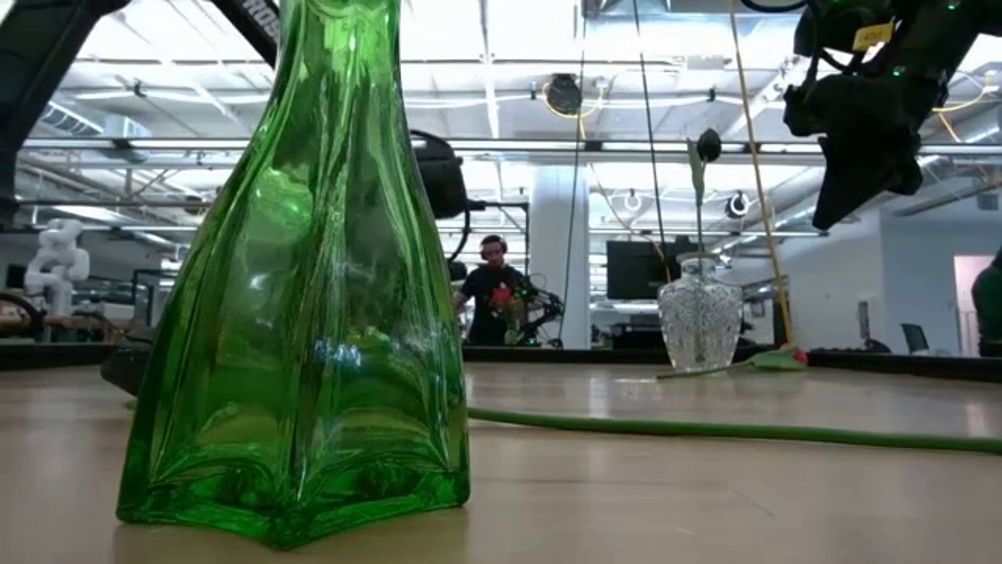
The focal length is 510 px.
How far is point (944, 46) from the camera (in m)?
0.417
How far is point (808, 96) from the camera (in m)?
0.415
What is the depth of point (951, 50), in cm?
41.8
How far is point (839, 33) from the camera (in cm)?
46.1
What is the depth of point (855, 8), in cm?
44.6
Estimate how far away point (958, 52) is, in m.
0.420
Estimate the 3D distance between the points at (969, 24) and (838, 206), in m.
0.168
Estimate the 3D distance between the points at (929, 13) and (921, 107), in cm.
7.7
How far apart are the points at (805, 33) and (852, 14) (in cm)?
3.9
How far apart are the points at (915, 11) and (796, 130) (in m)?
0.126
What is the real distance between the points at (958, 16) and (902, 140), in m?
0.099
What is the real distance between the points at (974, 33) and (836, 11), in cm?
10.4
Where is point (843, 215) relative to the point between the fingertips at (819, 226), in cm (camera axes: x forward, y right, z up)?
-1.0, 1.5, 0.9
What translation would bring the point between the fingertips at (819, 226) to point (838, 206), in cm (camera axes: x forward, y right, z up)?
-1.7, 0.6, 1.6
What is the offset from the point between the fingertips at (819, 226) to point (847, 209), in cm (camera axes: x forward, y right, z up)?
-1.5, 1.6, 1.4
